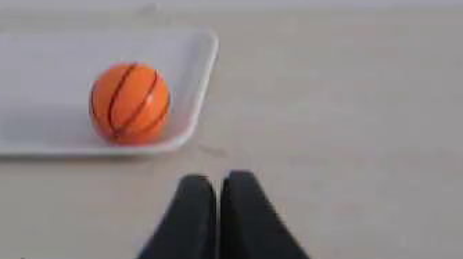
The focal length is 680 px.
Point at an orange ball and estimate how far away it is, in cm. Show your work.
Position in the image: (130, 103)
Edges: (129, 64), (129, 146)
Size in the image = 146 - 64 = 82 px
Physical size ≈ 5.9 cm
Depth = focal length * physical size / size in the image = 680 * 5.9 / 82 = 48.9 cm
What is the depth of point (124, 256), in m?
0.409
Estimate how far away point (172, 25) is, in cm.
70.1
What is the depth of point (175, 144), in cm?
49.5
